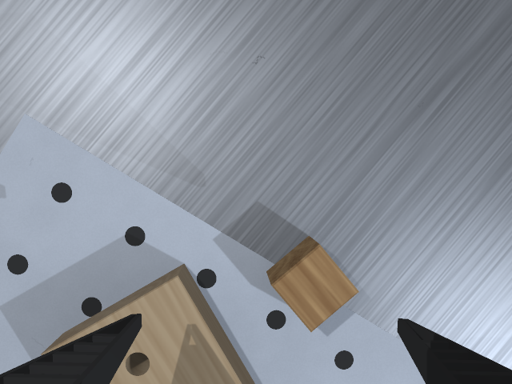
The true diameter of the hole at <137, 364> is 1.0cm.
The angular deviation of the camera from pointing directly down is 4°.
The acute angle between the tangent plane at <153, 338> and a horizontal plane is 0°.
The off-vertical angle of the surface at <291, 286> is 90°.
